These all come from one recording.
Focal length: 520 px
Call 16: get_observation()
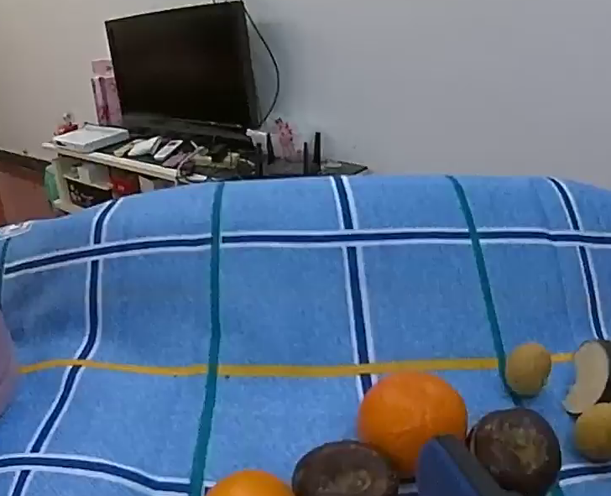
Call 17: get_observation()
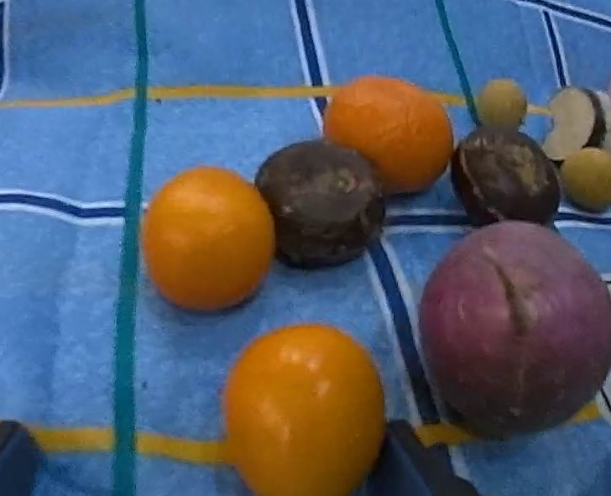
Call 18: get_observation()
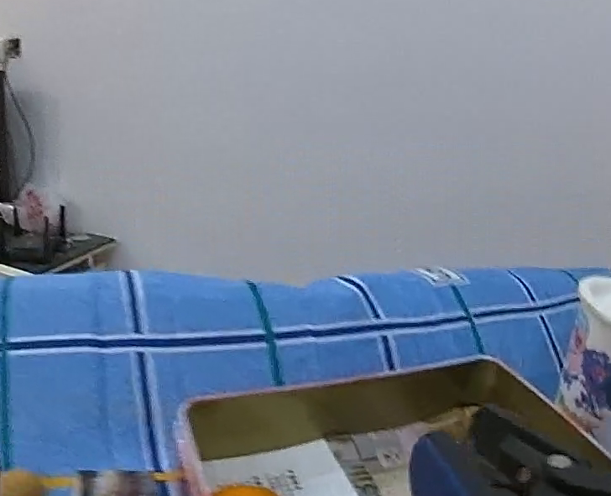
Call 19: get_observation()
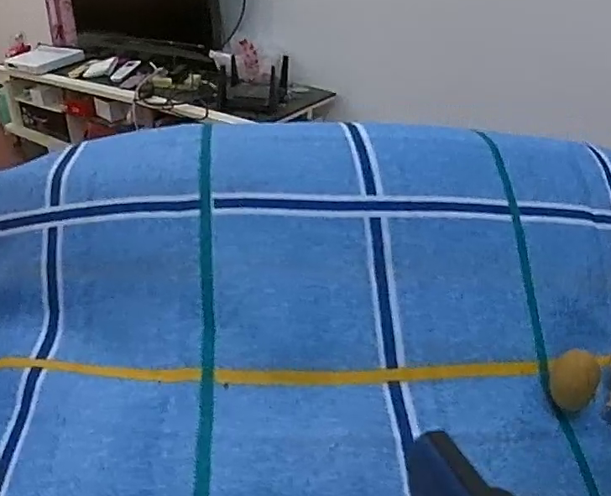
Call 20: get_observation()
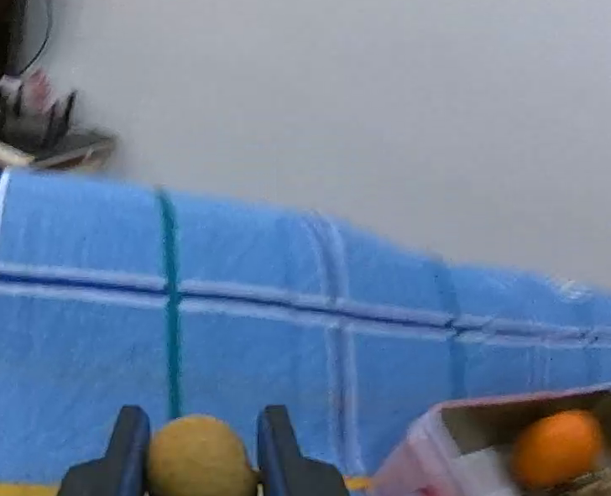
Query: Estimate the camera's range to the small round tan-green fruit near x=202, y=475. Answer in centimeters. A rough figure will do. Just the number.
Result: 9
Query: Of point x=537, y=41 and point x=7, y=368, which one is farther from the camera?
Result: point x=537, y=41
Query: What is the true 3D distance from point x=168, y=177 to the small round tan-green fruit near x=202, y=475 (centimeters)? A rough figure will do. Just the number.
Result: 140
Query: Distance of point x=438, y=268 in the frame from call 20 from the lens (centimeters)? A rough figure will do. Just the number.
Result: 29
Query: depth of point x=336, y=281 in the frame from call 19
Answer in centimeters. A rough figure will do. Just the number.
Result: 23
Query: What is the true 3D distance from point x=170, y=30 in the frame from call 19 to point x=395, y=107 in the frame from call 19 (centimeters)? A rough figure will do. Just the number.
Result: 79
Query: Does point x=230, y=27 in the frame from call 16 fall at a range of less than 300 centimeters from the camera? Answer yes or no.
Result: yes
